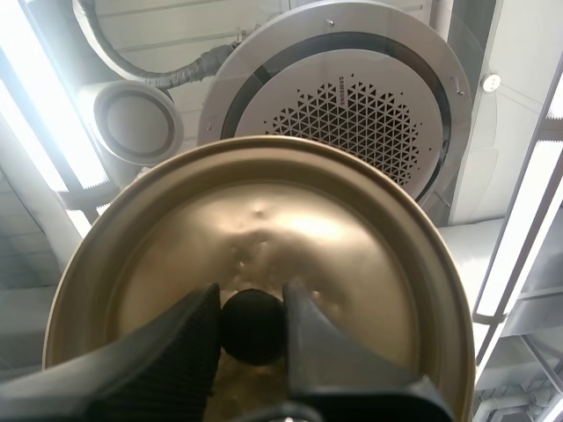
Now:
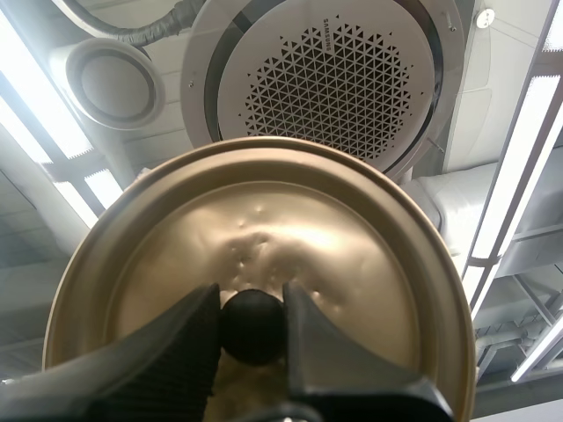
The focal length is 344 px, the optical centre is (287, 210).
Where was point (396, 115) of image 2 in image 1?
[404, 168]
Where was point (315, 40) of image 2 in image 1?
[330, 94]
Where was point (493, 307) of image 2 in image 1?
[499, 367]
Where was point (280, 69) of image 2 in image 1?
[295, 119]
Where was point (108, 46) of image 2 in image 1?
[136, 87]
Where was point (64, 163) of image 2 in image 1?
[79, 193]
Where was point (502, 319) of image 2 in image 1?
[508, 381]
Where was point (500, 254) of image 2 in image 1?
[506, 312]
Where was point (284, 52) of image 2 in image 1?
[300, 103]
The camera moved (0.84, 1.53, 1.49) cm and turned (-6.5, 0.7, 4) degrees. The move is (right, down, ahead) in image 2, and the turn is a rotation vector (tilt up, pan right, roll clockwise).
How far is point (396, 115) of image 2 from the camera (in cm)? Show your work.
Match in image 1: (404, 168)
Lens distortion: small
Corrected for the turn = (404, 168) rotated by (6.5, -0.7, -4) degrees = (397, 120)
Shift in y = 120 - 115 = 5 px, too small to triangulate
Depth by eye ≈ 117.8 cm
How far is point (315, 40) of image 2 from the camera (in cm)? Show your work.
Match in image 1: (330, 94)
Lens distortion: small
Corrected for the turn = (330, 94) rotated by (6.5, -0.7, -4) degrees = (318, 46)
Shift in y = 46 - 40 = 6 px, too small to triangulate
Depth by eye ≈ 97.6 cm
